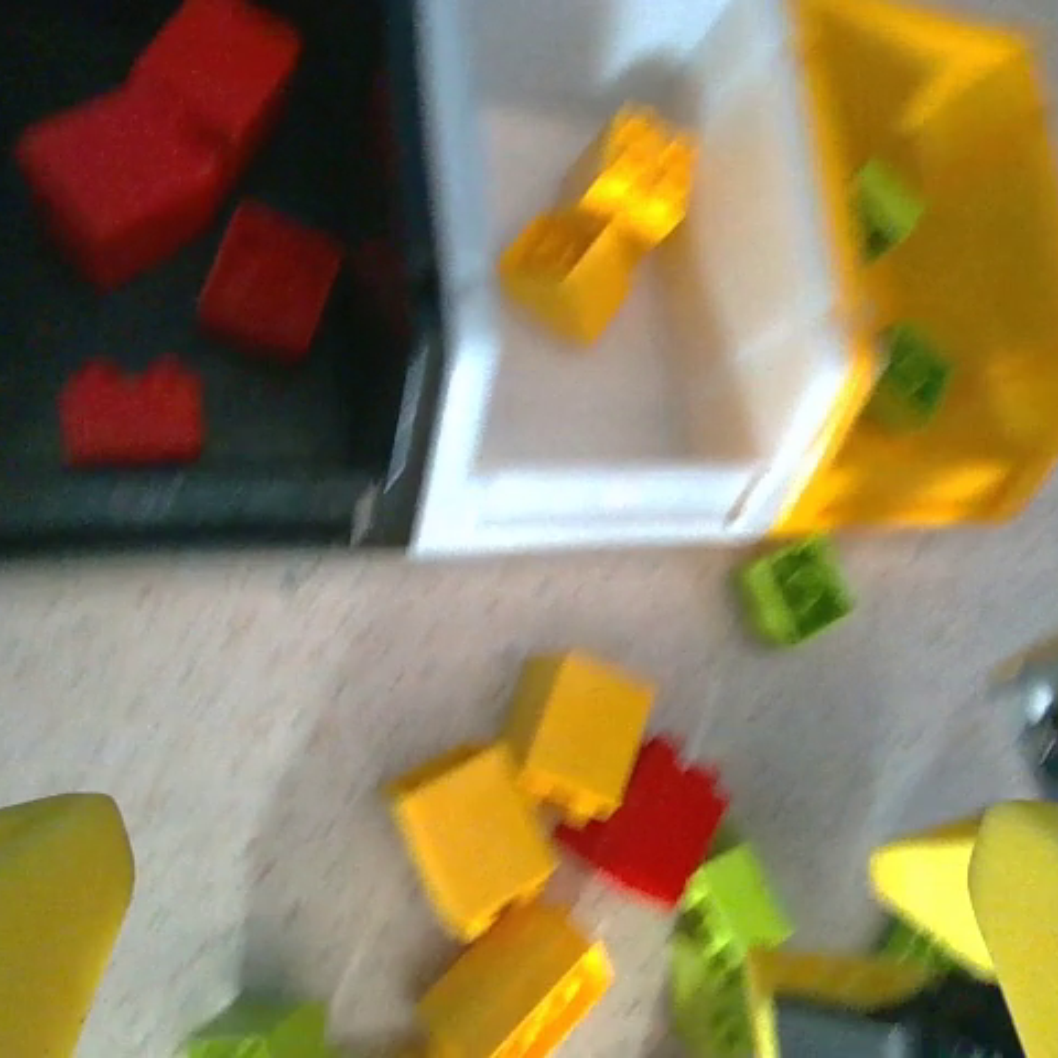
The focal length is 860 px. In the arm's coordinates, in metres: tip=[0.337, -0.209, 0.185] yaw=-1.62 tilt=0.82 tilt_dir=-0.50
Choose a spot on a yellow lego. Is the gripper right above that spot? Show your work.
Yellow lego: at (479, 847)
Going straight down, the gripper lands at: (300, 778)
Gap right in the picture ≈ 0.043 m
Gap up in the picture ≈ -0.017 m
Picture right, in the arm's axes = (cos(yaw), sin(yaw)) = (cos(-1.62), sin(-1.62)) = (-0.049, -0.999)
Picture up, in the arm's axes = (-sin(yaw), cos(yaw)) = (0.999, -0.049)
Move = gap right · picture right + gap up · picture up = 0.043 · (-0.049, -0.999) + (-0.017) · (0.999, -0.049) = (-0.019, -0.042) m
Goal = tip + move = (0.337, -0.209) + (-0.019, -0.042) = (0.318, -0.251) m
Length of the move = √((-0.019)² + (-0.042)²) = 0.046 m
Lined up (within 0.02 m)? 0.046 ≥ 0.02, so no
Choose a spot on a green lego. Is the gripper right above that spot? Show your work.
Green lego: at (792, 589)
Going straight down, the gripper lands at: (300, 778)
Gap right in the picture ≈ 0.161 m
Gap up in the picture ≈ 0.062 m
Picture right, in the arm's axes = (cos(yaw), sin(yaw)) = (cos(-1.62), sin(-1.62)) = (-0.049, -0.999)
Picture up, in the arm's axes = (-sin(yaw), cos(yaw)) = (0.999, -0.049)
Move = gap right · picture right + gap up · picture up = 0.161 · (-0.049, -0.999) + 0.062 · (0.999, -0.049) = (0.054, -0.164) m
Goal = tip + move = (0.337, -0.209) + (0.054, -0.164) = (0.391, -0.373) m
Length of the move = √(0.054² + (-0.164)²) = 0.173 m
Lined up (within 0.02 m)? 0.173 ≥ 0.02, so no
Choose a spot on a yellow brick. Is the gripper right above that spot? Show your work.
Yellow brick: at (567, 270)
Going straight down, the gripper lands at: (300, 778)
Gap right in the picture ≈ 0.069 m
Gap up in the picture ≈ 0.159 m
Picture right, in the arm's axes = (cos(yaw), sin(yaw)) = (cos(-1.62), sin(-1.62)) = (-0.049, -0.999)
Picture up, in the arm's axes = (-sin(yaw), cos(yaw)) = (0.999, -0.049)
Move = gap right · picture right + gap up · picture up = 0.069 · (-0.049, -0.999) + 0.159 · (0.999, -0.049) = (0.155, -0.077) m
Goal = tip + move = (0.337, -0.209) + (0.155, -0.077) = (0.492, -0.286) m
Length of the move = √(0.155² + (-0.077)²) = 0.173 m
Lined up (within 0.02 m)? 0.173 ≥ 0.02, so no
